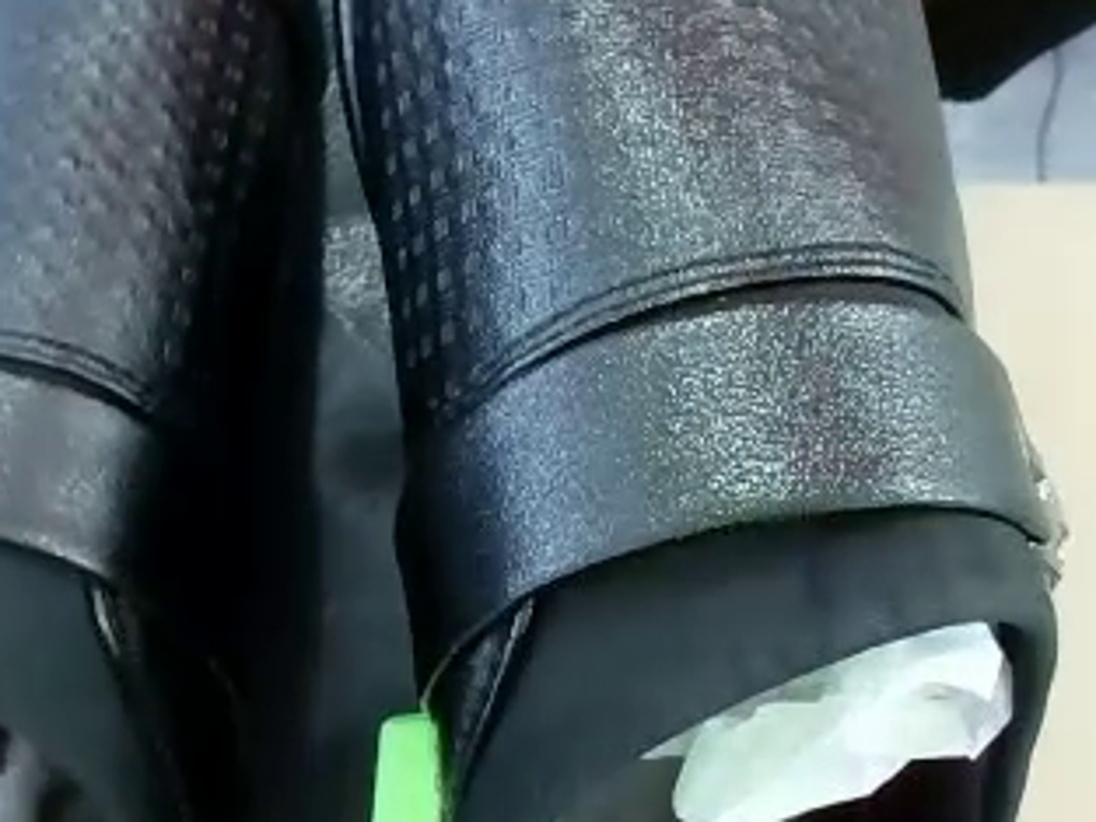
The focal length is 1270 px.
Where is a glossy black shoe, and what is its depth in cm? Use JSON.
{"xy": [709, 407], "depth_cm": 11.0}
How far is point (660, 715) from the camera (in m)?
0.107
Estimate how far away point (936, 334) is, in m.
0.115
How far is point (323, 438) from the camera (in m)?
0.228
